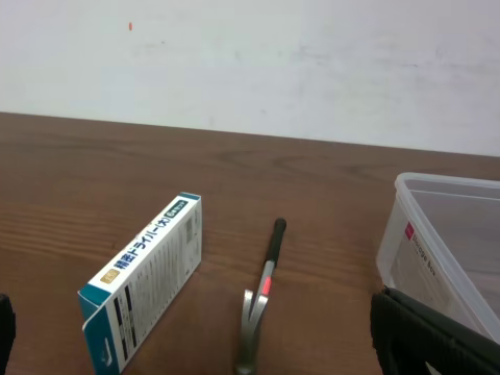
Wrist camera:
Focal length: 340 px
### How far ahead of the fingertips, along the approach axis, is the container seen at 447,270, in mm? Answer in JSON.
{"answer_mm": 94}

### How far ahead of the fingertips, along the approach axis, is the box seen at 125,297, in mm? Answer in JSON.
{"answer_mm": 97}

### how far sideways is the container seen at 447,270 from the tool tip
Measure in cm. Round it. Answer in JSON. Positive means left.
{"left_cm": -15}

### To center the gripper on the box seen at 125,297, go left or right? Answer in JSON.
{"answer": "left"}

